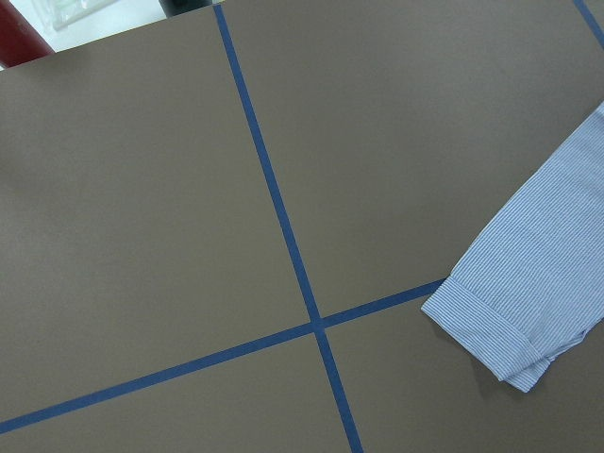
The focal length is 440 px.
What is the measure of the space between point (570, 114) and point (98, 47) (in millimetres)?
539

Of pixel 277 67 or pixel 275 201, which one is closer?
pixel 275 201

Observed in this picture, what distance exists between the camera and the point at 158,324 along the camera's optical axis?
16.98 inches

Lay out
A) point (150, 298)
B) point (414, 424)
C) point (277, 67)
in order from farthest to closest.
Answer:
point (277, 67)
point (150, 298)
point (414, 424)

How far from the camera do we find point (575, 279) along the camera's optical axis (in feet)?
1.370

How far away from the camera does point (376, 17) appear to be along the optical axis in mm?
510

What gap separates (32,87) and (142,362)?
34.9 centimetres

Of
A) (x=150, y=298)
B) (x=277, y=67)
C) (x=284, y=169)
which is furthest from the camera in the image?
(x=277, y=67)

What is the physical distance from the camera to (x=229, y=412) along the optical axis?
406mm

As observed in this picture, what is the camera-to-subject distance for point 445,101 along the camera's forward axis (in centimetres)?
47.6

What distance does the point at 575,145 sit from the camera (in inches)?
17.88

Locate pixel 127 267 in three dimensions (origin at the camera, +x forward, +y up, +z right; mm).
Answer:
(448, -39, -178)

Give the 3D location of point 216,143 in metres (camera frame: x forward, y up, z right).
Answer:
(0.479, 0.093, -0.094)

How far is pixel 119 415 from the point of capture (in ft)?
1.348

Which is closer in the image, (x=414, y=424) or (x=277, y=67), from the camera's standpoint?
(x=414, y=424)

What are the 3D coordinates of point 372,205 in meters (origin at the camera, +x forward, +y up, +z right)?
(0.450, 0.024, 0.072)

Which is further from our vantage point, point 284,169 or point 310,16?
point 310,16

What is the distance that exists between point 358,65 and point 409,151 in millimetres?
118

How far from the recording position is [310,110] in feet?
1.585

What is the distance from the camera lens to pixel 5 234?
46.6 cm

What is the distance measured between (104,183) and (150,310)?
15.1 centimetres

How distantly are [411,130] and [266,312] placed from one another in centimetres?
24.4

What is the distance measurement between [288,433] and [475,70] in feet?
1.387
